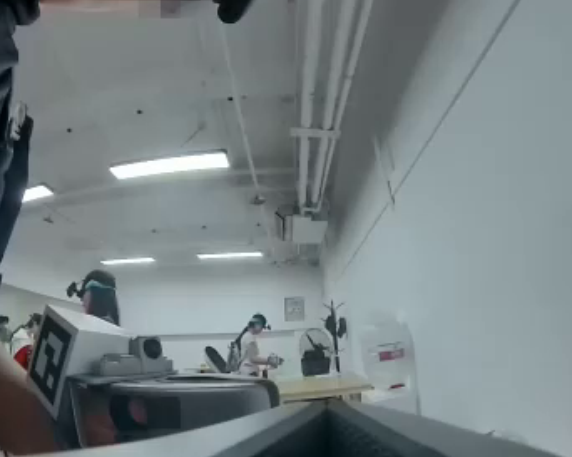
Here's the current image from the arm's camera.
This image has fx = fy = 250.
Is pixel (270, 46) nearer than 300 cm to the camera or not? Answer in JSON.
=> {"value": true}
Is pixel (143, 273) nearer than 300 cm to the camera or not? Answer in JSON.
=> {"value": false}
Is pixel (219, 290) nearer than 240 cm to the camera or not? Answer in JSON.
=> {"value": false}
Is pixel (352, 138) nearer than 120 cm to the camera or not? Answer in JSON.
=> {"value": false}
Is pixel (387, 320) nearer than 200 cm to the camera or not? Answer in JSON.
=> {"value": true}
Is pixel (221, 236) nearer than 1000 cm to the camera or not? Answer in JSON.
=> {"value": true}
